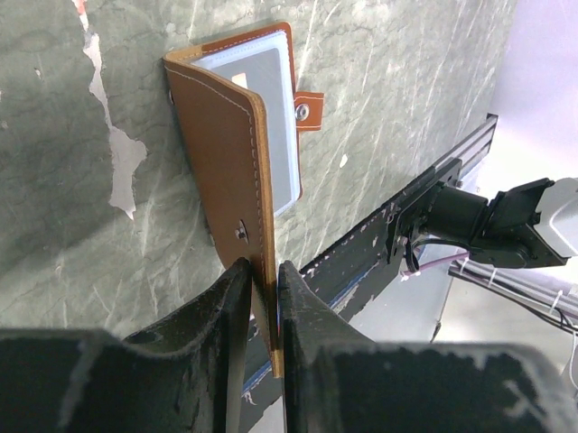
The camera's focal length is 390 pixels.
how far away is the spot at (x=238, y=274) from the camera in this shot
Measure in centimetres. 12.2 centimetres
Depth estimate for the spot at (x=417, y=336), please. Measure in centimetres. 77.4 centimetres
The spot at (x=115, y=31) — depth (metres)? 0.135 metres
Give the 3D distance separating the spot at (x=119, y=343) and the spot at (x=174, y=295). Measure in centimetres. 17.1 centimetres
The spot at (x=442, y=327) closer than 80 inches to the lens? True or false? True
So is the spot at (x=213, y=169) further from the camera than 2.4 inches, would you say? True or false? True
